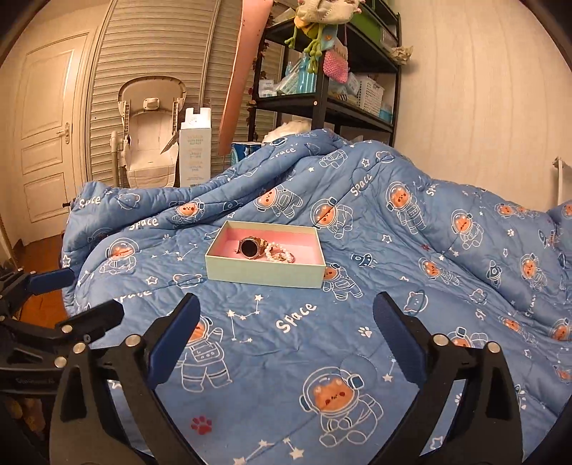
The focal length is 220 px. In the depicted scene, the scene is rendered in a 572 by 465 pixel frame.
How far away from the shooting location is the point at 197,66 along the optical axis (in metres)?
1.204

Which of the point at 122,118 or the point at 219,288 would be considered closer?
the point at 219,288

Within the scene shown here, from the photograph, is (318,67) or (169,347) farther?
(318,67)

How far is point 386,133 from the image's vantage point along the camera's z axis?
4.136 ft

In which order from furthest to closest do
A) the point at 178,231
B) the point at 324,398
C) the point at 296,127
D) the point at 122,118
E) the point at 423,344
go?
the point at 122,118, the point at 296,127, the point at 178,231, the point at 324,398, the point at 423,344

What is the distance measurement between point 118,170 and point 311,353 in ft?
4.821

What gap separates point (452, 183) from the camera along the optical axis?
506mm

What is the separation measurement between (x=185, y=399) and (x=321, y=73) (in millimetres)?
963

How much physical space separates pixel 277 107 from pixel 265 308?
3.221ft

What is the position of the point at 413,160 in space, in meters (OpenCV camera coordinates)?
(0.825, -0.451, 1.193)

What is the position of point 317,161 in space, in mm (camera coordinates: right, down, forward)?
(79, -169, 515)

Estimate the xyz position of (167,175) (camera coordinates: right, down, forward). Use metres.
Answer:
(-0.729, -0.345, 1.194)

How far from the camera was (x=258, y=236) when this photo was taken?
1.590ft

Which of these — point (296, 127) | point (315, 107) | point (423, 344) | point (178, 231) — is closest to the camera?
point (423, 344)

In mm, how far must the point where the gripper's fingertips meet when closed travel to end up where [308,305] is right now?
213

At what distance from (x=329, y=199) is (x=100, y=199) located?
1.752ft

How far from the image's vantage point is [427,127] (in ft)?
3.447

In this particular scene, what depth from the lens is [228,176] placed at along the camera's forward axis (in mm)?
614

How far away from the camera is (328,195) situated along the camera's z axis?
0.508 meters

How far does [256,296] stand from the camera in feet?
1.090

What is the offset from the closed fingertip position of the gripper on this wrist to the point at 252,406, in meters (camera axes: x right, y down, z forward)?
(-0.035, 0.141, 0.038)

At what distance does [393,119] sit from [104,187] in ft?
5.024

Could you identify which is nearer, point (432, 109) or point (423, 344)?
point (423, 344)

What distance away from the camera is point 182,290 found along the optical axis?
315 millimetres

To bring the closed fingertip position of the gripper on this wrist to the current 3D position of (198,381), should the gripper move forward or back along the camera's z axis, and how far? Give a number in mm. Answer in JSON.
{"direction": "forward", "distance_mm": 51}

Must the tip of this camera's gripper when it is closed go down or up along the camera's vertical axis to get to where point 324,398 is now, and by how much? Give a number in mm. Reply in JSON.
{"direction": "down", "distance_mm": 146}

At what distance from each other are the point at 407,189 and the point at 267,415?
1.759 ft
